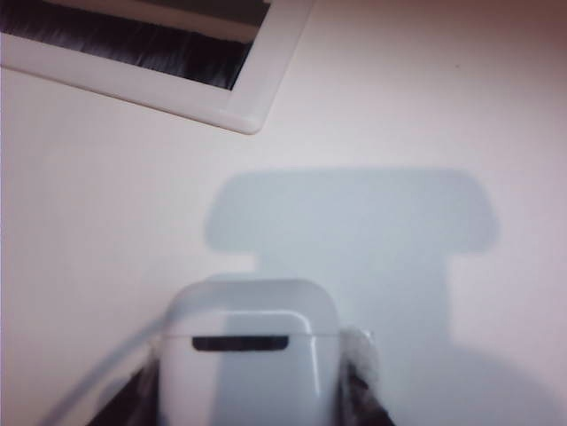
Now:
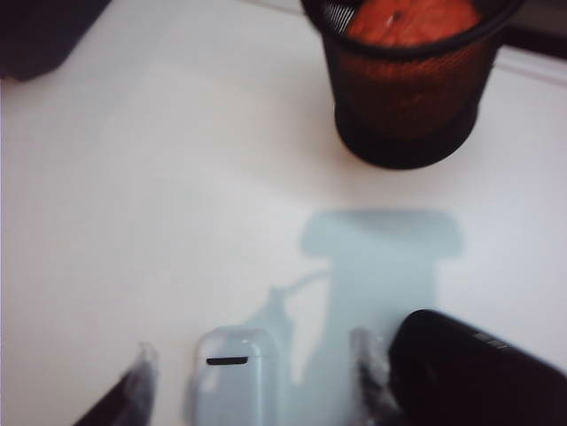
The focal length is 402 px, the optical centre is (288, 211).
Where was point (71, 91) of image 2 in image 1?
out of view
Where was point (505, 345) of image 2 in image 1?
out of view
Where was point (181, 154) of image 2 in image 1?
out of view
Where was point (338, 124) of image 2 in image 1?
out of view
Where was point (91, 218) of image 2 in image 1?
out of view
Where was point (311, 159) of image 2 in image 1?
out of view
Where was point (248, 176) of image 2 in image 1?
out of view
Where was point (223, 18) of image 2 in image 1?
out of view
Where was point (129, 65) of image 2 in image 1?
out of view
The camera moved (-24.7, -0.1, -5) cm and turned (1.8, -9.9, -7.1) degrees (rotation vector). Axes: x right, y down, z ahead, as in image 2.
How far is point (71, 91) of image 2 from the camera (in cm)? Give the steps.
Match in image 1: out of view, so can't triangulate
Depth by eye ≈ 32.7 cm
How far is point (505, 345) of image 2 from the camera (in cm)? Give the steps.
Match in image 1: out of view, so can't triangulate
Depth by eye ≈ 18.4 cm
